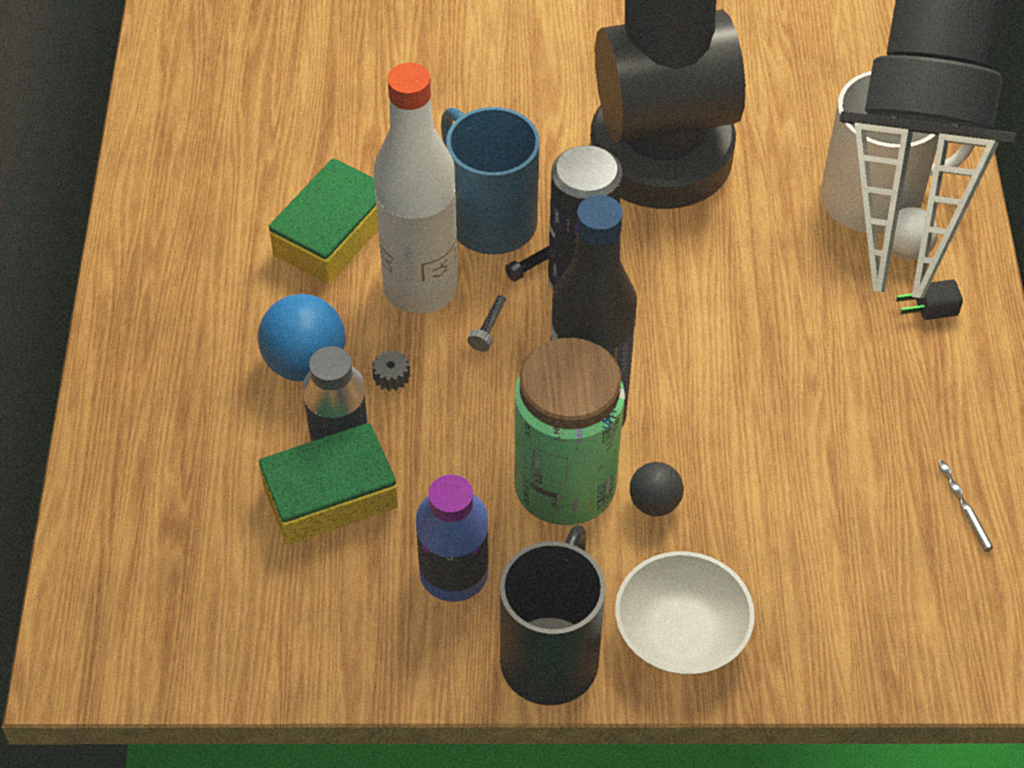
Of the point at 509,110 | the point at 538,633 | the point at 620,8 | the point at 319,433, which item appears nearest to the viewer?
the point at 538,633

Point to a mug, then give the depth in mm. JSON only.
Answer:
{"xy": [493, 197], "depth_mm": 1478}

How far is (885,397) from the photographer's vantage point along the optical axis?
4.764 ft

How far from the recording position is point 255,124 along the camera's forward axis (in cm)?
161.8

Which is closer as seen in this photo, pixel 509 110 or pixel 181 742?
pixel 181 742

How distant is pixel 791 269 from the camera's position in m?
1.526

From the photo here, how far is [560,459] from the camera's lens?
4.289 ft

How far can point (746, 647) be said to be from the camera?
1.325 m

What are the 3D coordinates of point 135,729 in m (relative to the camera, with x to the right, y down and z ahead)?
(-0.257, 0.236, 1.292)

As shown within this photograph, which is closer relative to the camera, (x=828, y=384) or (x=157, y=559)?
(x=157, y=559)

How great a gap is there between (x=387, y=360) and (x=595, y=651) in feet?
1.011

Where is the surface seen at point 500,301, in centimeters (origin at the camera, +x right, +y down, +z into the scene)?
(-0.9, -6.5, 148.9)

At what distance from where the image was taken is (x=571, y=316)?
4.307ft

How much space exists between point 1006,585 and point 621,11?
644 mm

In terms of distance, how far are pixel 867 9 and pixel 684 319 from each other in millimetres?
399

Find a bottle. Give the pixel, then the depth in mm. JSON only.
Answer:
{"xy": [452, 540], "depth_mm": 1284}

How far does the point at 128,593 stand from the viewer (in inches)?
53.11

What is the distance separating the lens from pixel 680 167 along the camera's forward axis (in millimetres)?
1543

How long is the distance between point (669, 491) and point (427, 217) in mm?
271
